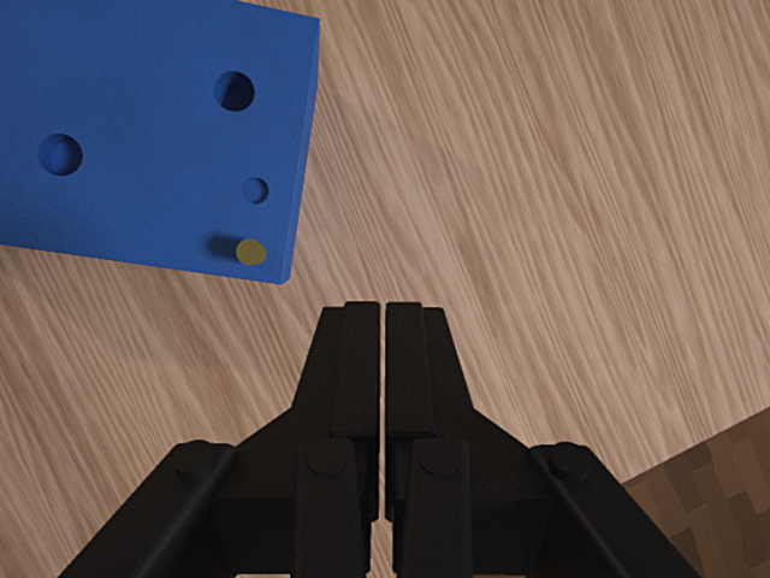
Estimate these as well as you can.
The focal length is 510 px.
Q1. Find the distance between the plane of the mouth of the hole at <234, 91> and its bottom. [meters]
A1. 0.018m

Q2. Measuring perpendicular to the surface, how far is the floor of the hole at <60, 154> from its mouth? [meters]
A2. 0.010m

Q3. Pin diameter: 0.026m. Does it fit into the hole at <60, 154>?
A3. nope

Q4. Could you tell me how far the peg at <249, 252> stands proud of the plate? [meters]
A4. 0.016m

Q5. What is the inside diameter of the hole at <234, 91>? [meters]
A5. 0.016m

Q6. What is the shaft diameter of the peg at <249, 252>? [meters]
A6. 0.010m

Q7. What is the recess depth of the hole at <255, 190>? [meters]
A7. 0.004m

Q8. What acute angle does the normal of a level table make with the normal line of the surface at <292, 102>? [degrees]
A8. 0°

